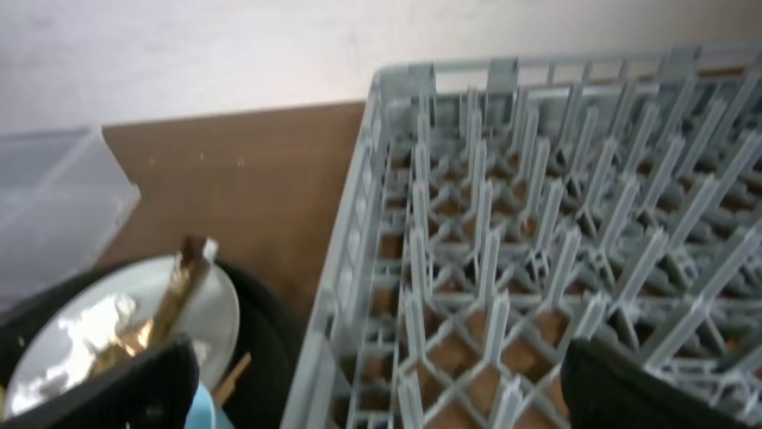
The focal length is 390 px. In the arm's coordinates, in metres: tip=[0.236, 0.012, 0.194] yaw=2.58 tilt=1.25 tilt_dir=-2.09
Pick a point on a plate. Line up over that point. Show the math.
Plate: pixel (210, 319)
Going straight down, the gripper lands: below the image
Offset right in the image ≈ -0.179 m
Offset up in the image ≈ 0.142 m
Image right, in the arm's axes = (cos(yaw), sin(yaw)) = (cos(2.58), sin(2.58)) = (-0.846, 0.533)
Image up, in the arm's axes = (-sin(yaw), cos(yaw)) = (-0.533, -0.846)
Move = offset right × image right + offset up × image up = -0.179 × (-0.846, 0.533) + 0.142 × (-0.533, -0.846) = (0.076, -0.216) m
New position = tip + move = (0.236, 0.012) + (0.076, -0.216) = (0.312, -0.204) m
Distance to move = √(0.076² + (-0.216)²) = 0.229 m
Already lined up (within 0.02 m)? 0.229 ≥ 0.02, so no
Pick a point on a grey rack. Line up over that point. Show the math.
Grey rack: pixel (549, 222)
Going straight down, the gripper lands: below the image
Offset right in the image ≈ 0.127 m
Offset up in the image ≈ 0.193 m
Image right, in the arm's axes = (cos(yaw), sin(yaw)) = (cos(2.58), sin(2.58)) = (-0.846, 0.533)
Image up, in the arm's axes = (-sin(yaw), cos(yaw)) = (-0.533, -0.846)
Move = offset right × image right + offset up × image up = 0.127 × (-0.846, 0.533) + 0.193 × (-0.533, -0.846) = (-0.210, -0.096) m
New position = tip + move = (0.236, 0.012) + (-0.210, -0.096) = (0.026, -0.084) m
Distance to move = √((-0.210)² + (-0.096)²) = 0.231 m
Already lined up (within 0.02 m)? 0.231 ≥ 0.02, so no
